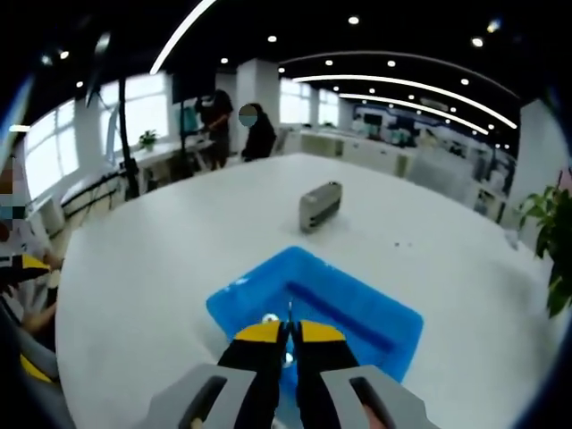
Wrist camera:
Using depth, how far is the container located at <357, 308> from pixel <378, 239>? ~194 millimeters.
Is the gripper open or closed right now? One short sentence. The gripper looks closed or nearly so, with its fingers close together.
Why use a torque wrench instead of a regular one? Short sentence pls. It lets you tighten a fastener to a set torque so you don't over- or under-tighten it.
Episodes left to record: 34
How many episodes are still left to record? 34 episodes
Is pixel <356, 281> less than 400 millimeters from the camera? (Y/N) Y.
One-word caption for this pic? Gripper
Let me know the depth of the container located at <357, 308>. ~181 millimeters.
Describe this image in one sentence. A fisheye view of a gripper with yellow-banded black fingers over a blue tray on a white table, with a grey object behind it and people in an open office in the background.
